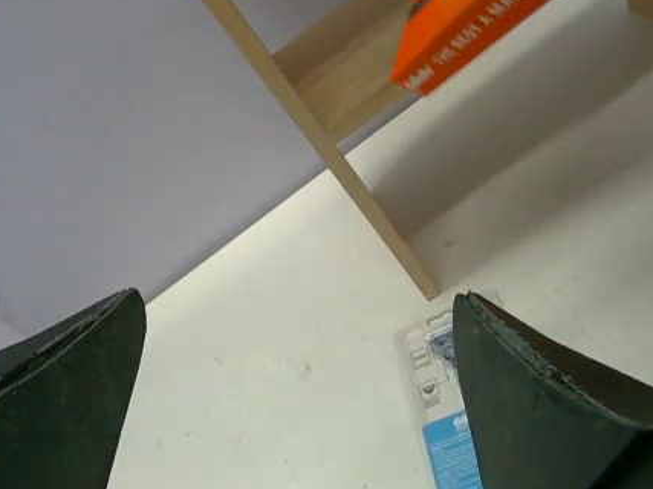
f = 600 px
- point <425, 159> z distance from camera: 71.6 centimeters
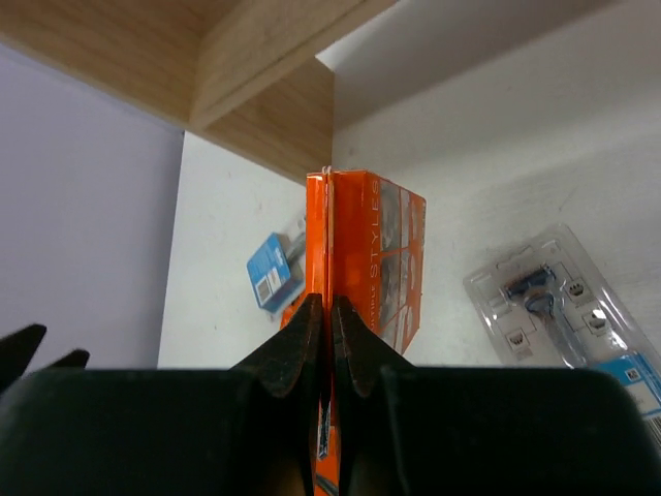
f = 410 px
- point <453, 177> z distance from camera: 43.0 centimeters
